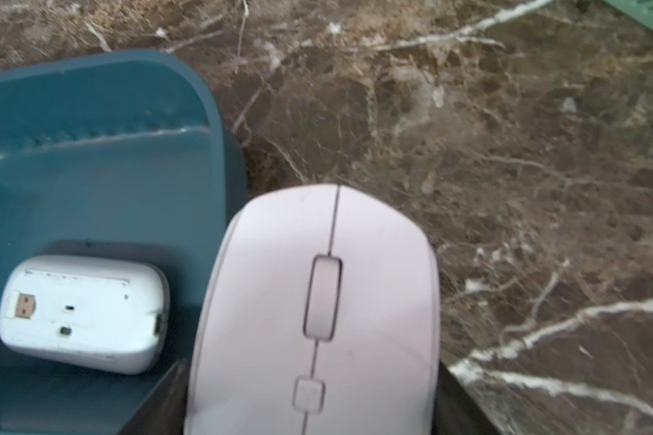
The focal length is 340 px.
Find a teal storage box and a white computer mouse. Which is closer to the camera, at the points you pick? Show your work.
Teal storage box: at (75, 156), depth: about 23.9 cm
White computer mouse: at (316, 366), depth: about 7.3 cm
Compare the depths: 7.3 < 23.9
Answer: white computer mouse
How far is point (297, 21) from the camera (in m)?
0.224
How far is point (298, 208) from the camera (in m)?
0.080
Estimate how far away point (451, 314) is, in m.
0.180
